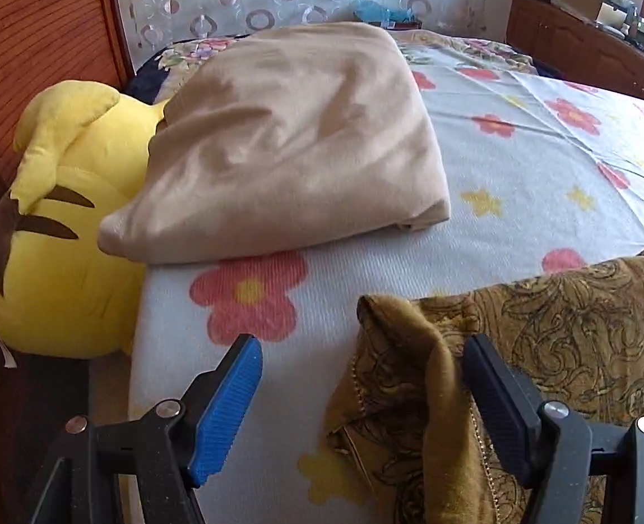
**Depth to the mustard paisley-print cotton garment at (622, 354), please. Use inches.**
That's 3.7 inches.

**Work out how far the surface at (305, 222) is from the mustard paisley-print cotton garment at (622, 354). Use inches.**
Best guess: 5.7 inches.

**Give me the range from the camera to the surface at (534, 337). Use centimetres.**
The depth is 10.6 centimetres.

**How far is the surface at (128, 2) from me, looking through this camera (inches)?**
50.0 inches from the camera.

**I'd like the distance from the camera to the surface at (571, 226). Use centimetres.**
It's 15.5 centimetres away.

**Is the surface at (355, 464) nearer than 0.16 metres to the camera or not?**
Yes.

